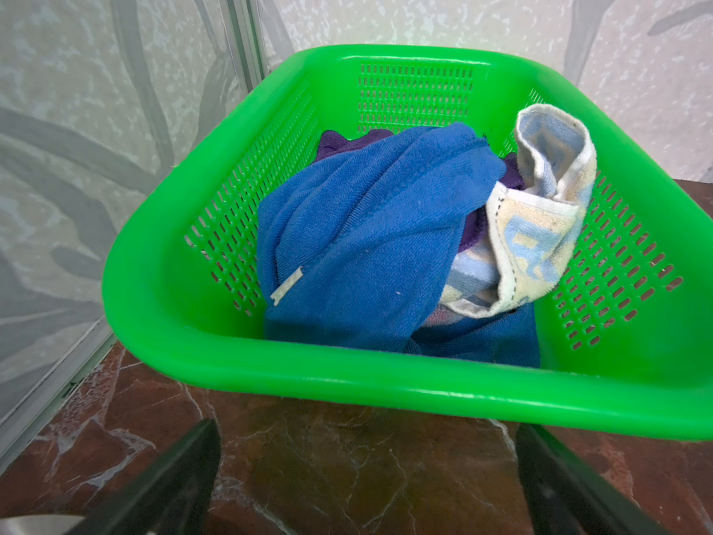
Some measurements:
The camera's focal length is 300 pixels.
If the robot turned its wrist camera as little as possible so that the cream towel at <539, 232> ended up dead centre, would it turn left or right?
Right
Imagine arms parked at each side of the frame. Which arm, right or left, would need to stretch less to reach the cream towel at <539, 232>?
Right
